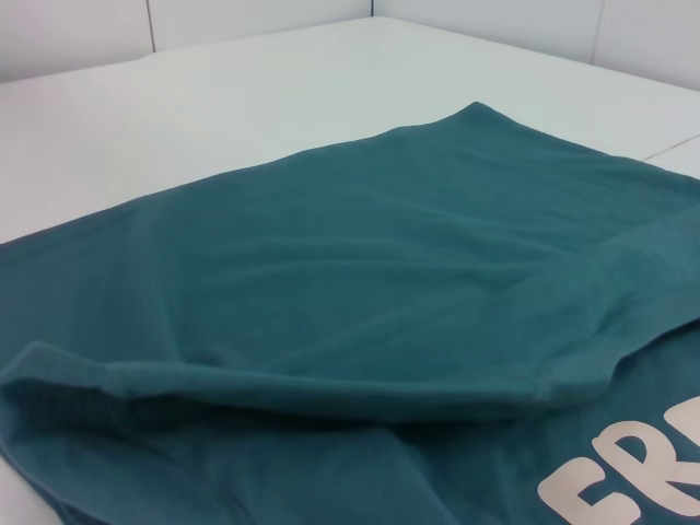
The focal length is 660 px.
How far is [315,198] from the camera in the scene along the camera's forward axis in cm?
50.2

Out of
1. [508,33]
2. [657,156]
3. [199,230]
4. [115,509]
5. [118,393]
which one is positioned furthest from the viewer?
[508,33]

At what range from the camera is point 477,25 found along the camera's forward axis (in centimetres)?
96.7

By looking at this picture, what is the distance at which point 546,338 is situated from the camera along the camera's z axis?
1.167ft

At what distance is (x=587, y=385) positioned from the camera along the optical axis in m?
0.324

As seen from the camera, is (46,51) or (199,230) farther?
(46,51)

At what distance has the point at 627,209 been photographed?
0.481m

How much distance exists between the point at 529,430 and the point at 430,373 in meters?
0.055

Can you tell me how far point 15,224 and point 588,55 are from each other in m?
0.703

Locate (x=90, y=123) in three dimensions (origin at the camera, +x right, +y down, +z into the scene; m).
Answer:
(-0.243, -0.139, 0.646)

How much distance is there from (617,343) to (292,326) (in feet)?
0.564

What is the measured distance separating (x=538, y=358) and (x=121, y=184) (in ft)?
1.141

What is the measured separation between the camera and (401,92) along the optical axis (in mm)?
743

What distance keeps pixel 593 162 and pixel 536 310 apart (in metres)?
0.240

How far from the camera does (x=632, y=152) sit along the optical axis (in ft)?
1.948

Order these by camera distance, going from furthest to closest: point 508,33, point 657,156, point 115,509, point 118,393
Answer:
1. point 508,33
2. point 657,156
3. point 118,393
4. point 115,509

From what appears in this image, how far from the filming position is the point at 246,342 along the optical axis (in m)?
0.352

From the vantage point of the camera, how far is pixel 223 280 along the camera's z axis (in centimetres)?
40.4

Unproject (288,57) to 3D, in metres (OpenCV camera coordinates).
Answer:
(-0.071, -0.273, 0.870)

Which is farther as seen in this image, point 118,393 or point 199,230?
point 199,230

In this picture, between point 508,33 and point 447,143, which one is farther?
point 508,33

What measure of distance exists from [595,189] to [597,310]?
0.163 metres

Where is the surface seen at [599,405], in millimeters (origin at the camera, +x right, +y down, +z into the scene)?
(119, 64, 313)
